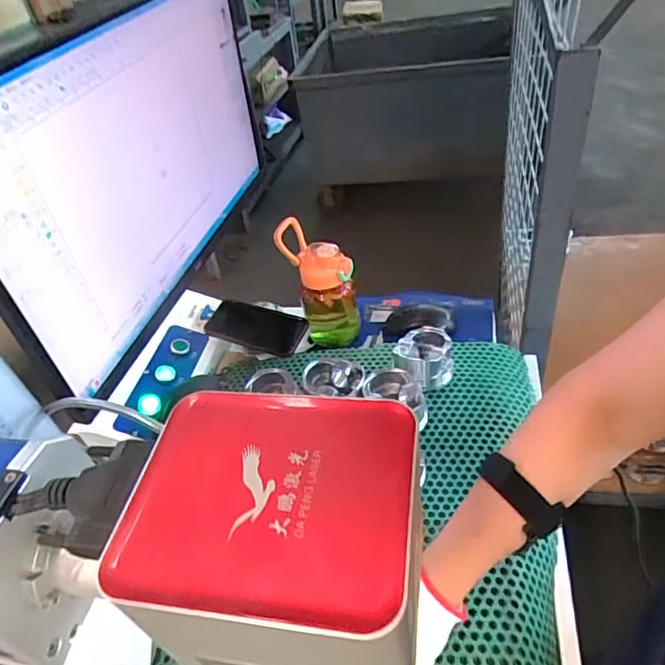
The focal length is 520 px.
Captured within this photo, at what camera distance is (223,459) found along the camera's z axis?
231 mm

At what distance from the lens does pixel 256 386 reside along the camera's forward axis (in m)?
0.718

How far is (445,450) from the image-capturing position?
655mm

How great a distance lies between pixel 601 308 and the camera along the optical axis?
158.5 centimetres

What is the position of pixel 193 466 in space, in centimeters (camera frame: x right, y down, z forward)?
(-6.2, 5.9, 23.1)

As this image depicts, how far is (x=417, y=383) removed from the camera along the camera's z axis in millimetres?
709

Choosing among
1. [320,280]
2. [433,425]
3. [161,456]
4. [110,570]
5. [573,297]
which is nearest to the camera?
[110,570]

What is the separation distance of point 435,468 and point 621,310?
1.246 metres

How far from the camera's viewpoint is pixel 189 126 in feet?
2.018

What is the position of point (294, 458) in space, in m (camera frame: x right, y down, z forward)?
(-0.016, 0.055, 0.226)

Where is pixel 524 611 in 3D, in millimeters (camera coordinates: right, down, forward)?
(188, 273, 509)

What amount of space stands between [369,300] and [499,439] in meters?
0.369

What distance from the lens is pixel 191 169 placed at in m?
0.622

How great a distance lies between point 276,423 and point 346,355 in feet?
1.948

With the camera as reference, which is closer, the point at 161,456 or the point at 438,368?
the point at 161,456

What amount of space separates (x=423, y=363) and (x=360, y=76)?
1657 mm

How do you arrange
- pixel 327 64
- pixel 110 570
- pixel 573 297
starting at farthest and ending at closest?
pixel 327 64
pixel 573 297
pixel 110 570

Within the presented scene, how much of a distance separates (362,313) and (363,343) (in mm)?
67

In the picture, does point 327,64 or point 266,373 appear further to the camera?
point 327,64

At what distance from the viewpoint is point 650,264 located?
1.528 metres

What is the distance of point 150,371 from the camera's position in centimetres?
79.2

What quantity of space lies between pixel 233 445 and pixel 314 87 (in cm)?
213.7
